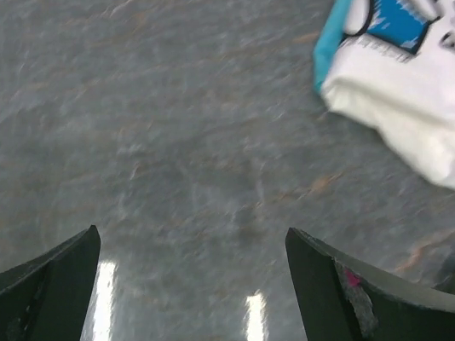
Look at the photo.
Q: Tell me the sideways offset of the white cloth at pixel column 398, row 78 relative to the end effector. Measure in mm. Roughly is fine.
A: right: 183
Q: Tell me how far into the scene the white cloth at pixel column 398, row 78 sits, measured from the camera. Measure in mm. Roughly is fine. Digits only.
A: 293
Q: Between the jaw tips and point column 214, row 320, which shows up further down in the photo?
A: point column 214, row 320
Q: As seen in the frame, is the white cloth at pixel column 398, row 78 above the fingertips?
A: yes
